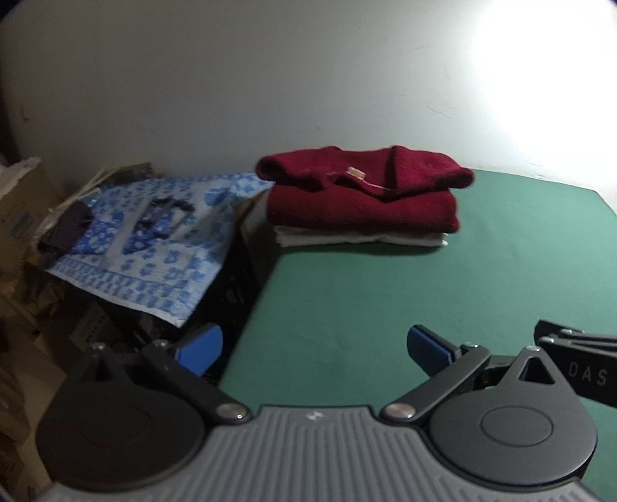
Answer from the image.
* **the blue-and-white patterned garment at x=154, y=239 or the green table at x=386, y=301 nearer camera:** green table
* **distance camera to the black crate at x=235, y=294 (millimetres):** 814
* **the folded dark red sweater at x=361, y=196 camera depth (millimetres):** 392
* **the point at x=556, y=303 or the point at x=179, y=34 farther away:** point at x=179, y=34
